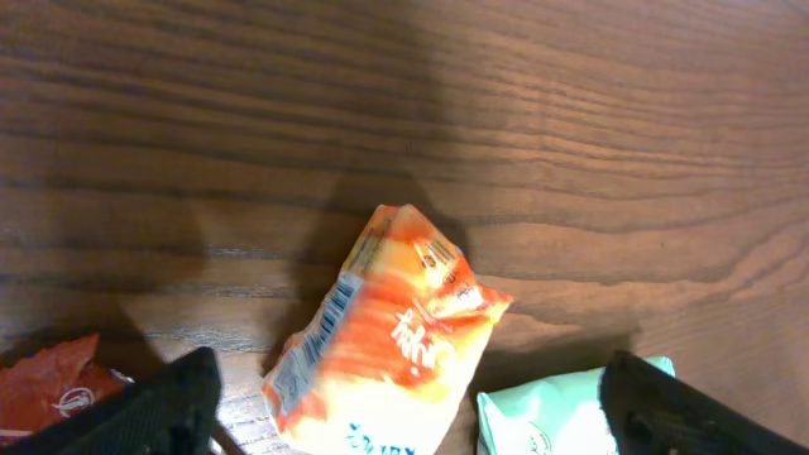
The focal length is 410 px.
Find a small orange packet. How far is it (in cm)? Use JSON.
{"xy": [367, 381], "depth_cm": 11.2}
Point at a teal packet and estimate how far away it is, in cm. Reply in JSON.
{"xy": [540, 417], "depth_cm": 15.6}
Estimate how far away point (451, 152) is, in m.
0.160
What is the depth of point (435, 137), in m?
0.156
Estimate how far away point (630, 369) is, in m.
0.085
